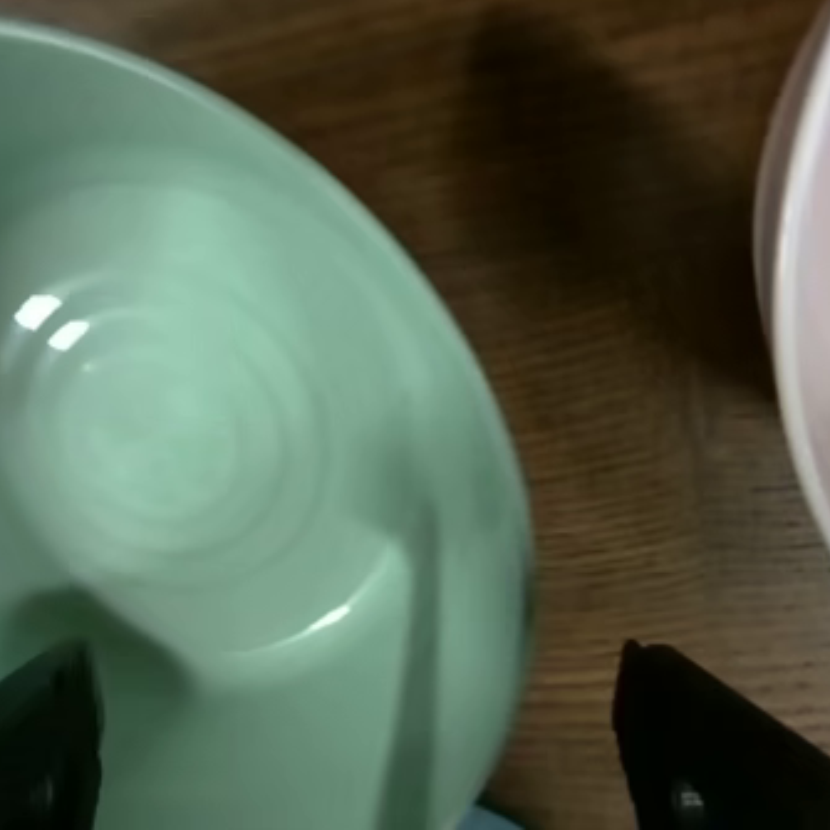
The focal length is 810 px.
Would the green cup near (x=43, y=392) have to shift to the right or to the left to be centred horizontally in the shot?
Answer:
Right
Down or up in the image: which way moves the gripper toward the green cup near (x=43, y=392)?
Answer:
Up
